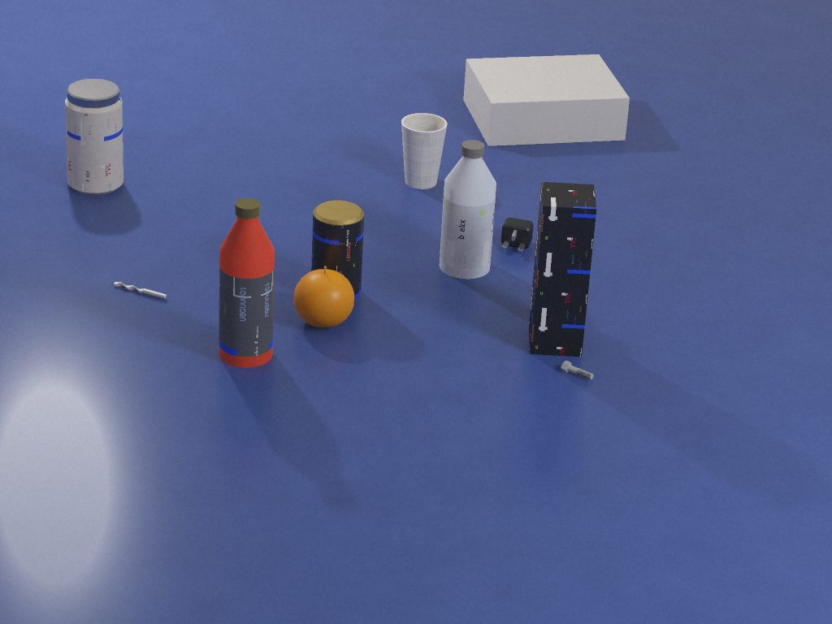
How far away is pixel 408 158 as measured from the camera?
3.14 metres

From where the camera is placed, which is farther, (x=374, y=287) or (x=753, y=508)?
(x=374, y=287)

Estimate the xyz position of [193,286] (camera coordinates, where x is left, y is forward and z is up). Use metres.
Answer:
(0.292, 2.878, 0.034)

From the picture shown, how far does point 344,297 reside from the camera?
2767 millimetres

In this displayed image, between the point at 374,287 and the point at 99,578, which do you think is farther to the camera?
the point at 374,287

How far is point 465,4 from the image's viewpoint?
380.3 cm

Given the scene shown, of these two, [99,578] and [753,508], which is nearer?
[99,578]

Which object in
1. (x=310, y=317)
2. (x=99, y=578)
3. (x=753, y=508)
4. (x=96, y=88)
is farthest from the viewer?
(x=96, y=88)

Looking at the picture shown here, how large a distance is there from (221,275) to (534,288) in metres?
0.40

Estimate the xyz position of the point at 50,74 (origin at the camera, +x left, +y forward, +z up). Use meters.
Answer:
(0.575, 3.453, 0.374)

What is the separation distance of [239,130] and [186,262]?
429 millimetres

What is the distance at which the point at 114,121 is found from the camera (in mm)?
3049

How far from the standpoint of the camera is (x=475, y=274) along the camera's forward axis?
9.625 feet

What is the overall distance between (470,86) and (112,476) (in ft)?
3.73

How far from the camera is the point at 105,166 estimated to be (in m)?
3.07

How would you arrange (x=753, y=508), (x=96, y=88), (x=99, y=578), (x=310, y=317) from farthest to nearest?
1. (x=96, y=88)
2. (x=310, y=317)
3. (x=753, y=508)
4. (x=99, y=578)

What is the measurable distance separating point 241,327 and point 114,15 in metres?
1.16

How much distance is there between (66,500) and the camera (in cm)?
243.8

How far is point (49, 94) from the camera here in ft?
11.11

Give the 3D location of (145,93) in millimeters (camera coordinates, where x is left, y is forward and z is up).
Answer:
(421, 3406, 339)

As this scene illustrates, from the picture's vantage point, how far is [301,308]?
2771mm

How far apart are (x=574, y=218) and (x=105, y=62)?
1119 millimetres

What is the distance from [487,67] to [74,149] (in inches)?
26.96
